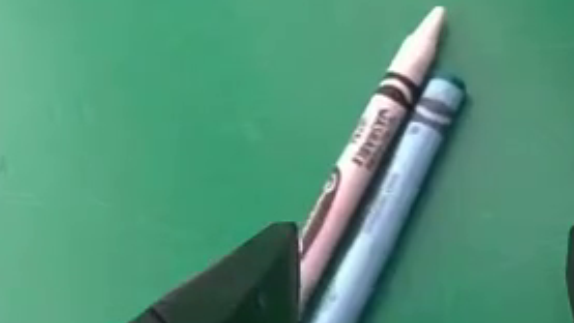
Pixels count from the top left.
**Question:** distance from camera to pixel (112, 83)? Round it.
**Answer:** Approximately 0.19 m

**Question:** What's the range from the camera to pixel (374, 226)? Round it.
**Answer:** Approximately 0.15 m

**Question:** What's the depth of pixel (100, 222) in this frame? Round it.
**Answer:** Approximately 0.18 m

